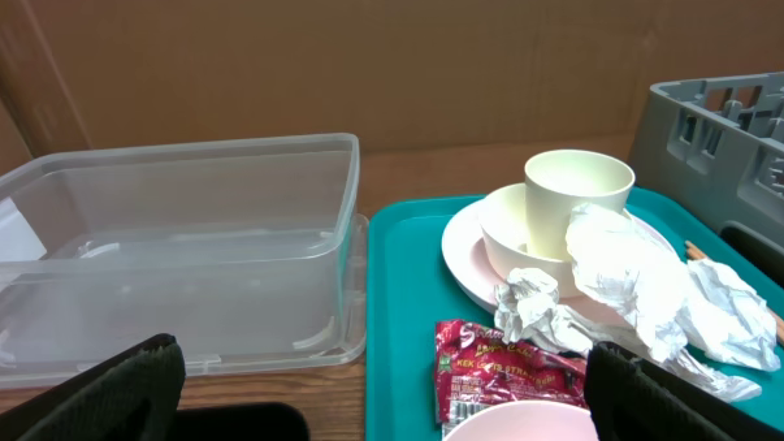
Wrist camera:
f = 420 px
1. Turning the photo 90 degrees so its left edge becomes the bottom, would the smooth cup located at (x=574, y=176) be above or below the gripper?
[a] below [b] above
[b]
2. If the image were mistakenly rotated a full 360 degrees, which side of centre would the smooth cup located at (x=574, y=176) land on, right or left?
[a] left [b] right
[b]
